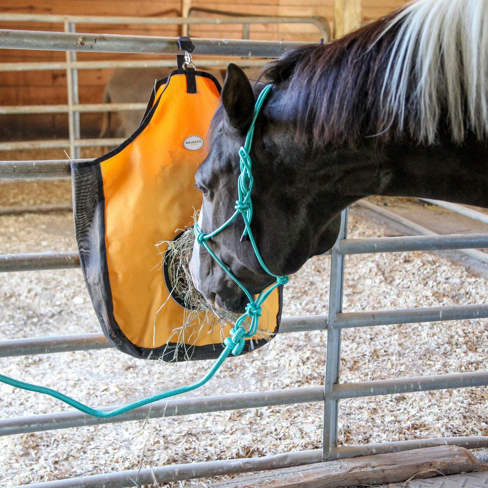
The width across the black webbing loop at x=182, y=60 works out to 0.1 ft.
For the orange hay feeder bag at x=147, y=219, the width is 1.7 ft.
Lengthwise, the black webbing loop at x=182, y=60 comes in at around 0.5 ft.
